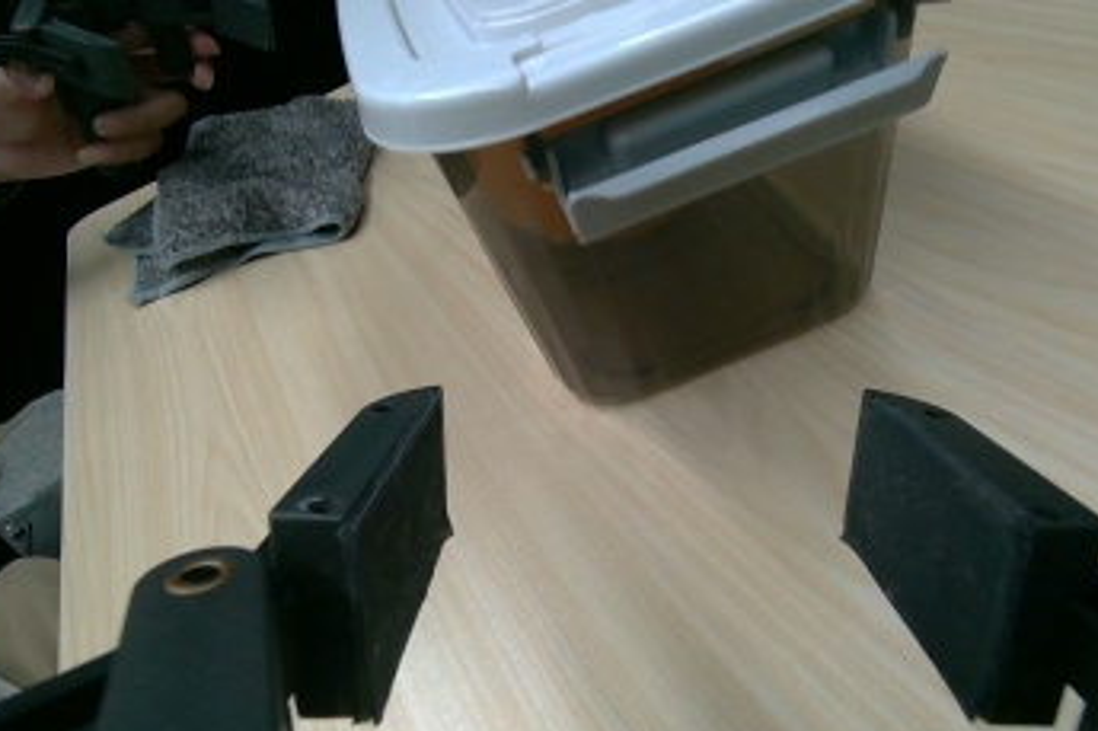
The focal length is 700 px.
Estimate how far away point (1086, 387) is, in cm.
21.2
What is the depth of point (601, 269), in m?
0.206
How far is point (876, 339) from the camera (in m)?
0.247
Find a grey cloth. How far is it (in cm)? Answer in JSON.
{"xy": [263, 183], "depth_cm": 40.7}
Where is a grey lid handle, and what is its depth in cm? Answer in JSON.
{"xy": [841, 113], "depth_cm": 15.5}
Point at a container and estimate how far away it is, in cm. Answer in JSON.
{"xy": [652, 135], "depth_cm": 16.4}
